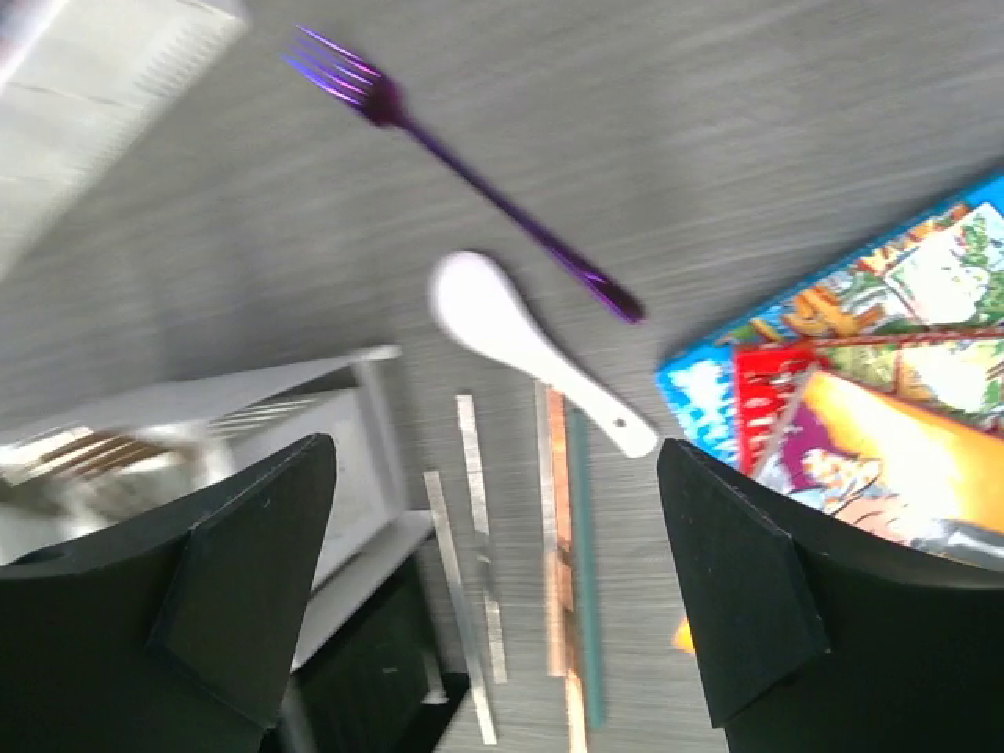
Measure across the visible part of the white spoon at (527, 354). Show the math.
Actual span ≈ 13.5 cm
Edges: (438, 265), (631, 458)
Span in pixels = √((631 − 438)² + (458 − 265)²) = 273 px
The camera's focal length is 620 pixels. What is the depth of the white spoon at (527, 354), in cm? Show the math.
Distance from the camera = focal length × actual span / span in pixels = 620 × 13.5 / 273 = 30.7 cm
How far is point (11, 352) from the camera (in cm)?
46.1
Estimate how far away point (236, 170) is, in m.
0.347
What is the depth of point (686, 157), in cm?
26.2
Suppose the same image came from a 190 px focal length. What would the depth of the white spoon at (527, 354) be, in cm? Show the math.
Distance from the camera = focal length × actual span / span in pixels = 190 × 13.5 / 273 = 9.4 cm
